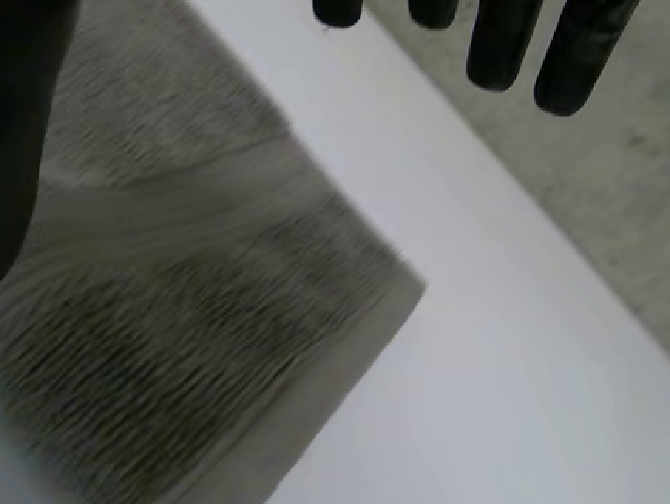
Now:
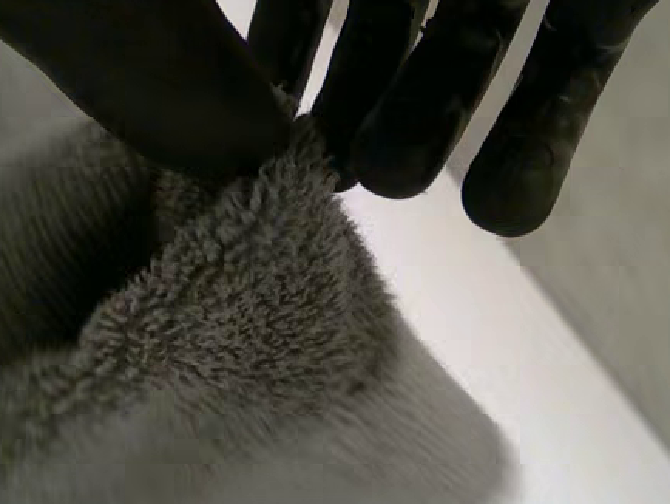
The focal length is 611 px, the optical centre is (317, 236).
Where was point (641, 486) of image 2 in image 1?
[545, 265]
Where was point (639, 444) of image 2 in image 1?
[543, 232]
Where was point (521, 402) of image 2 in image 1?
[423, 188]
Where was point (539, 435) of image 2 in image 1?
[443, 217]
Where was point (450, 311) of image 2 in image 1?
[344, 101]
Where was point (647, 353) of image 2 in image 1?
[549, 145]
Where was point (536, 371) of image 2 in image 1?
[439, 163]
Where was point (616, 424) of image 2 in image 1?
[521, 214]
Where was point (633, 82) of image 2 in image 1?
out of view
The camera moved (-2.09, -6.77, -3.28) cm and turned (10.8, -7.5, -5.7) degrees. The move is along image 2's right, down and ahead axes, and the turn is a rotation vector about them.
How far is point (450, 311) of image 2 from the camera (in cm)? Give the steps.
Match in image 1: (344, 101)
Lens distortion: small
With the camera's turn undone = (344, 101) rotated by (-10.8, 7.5, 5.7) degrees = (431, 224)
Shift in y = 224 - 311 = -87 px
Pixels from centre = 224 - 236 = -12 px
Depth = (focal length * move down - pixels from centre * move ahead) / shift = (611 * (-6.77) - (-12) * (-3.28)) / (-87) = (-4136.47 - 39.36) / (-87) = -4175.83 / (-87) = 48.0 cm
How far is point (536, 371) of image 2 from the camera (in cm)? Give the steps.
Match in image 1: (439, 163)
Lens distortion: small
With the camera's turn undone = (439, 163) rotated by (-10.8, 7.5, 5.7) degrees = (526, 295)
Shift in y = 295 - 371 = -76 px
Pixels from centre = 295 - 236 = 59 px
Depth = (focal length * move down - pixels from centre * move ahead) / shift = (611 * (-6.77) - 59 * (-3.28)) / (-76) = (-4136.47 - (-193.52)) / (-76) = -3942.95 / (-76) = 51.9 cm
